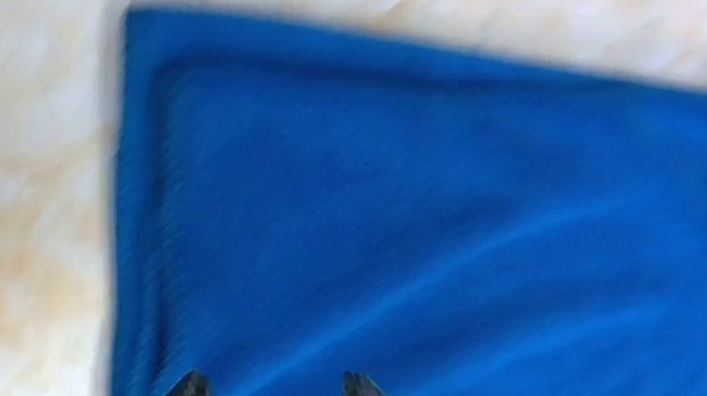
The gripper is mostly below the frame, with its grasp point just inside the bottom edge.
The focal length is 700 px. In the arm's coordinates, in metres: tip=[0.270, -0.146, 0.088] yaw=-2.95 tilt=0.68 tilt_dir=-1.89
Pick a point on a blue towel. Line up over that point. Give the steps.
Blue towel: pixel (533, 240)
Going straight down, the gripper lands at: (184, 297)
Offset right in the image ≈ 0.135 m
Offset up in the image ≈ 0.008 m
Image right, in the arm's axes = (cos(yaw), sin(yaw)) = (cos(-2.95), sin(-2.95)) = (-0.982, -0.190)
Image up, in the arm's axes = (-sin(yaw), cos(yaw)) = (0.190, -0.982)
Move = offset right · image right + offset up · image up = 0.135 · (-0.982, -0.190) + 0.008 · (0.190, -0.982) = (-0.131, -0.034) m
Goal = tip + move = (0.270, -0.146) + (-0.131, -0.034) = (0.139, -0.180) m
Length of the move = √((-0.131)² + (-0.034)²) = 0.135 m
Already lined up (within 0.02 m)? 0.135 ≥ 0.02, so no
